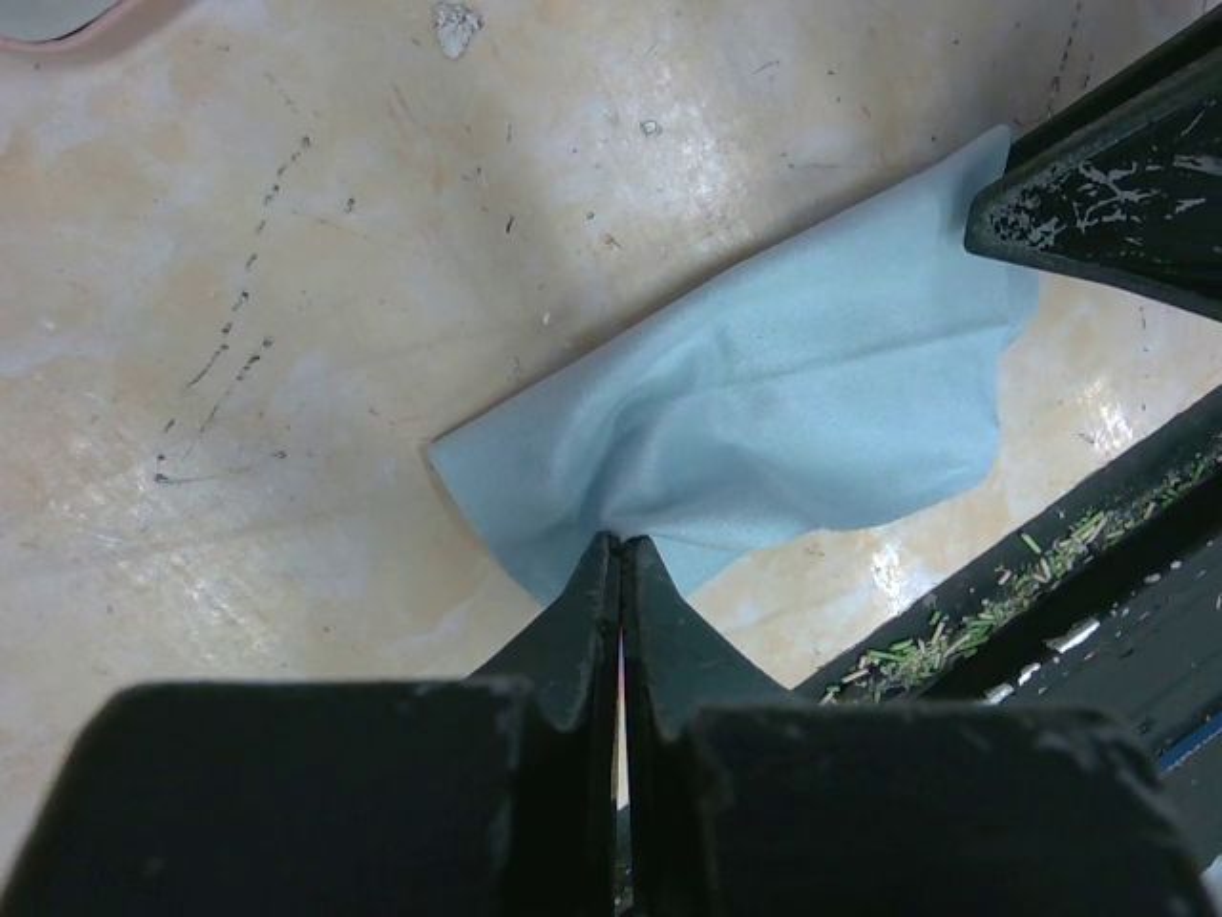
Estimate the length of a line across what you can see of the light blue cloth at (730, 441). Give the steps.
True span: about 13.8 cm
Endpoints: (503, 562), (1035, 280)
Span in the image = sqrt((1035 - 503)^2 + (562 - 280)^2) = 602 px
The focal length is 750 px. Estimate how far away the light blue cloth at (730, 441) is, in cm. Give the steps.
Depth = focal length * true span / span in the image = 750 * 13.8 / 602 = 17.2 cm
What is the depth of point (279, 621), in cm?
15.0
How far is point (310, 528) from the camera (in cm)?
14.7
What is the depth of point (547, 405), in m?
0.147
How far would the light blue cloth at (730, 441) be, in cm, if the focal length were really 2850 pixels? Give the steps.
Depth = focal length * true span / span in the image = 2850 * 13.8 / 602 = 65.3 cm
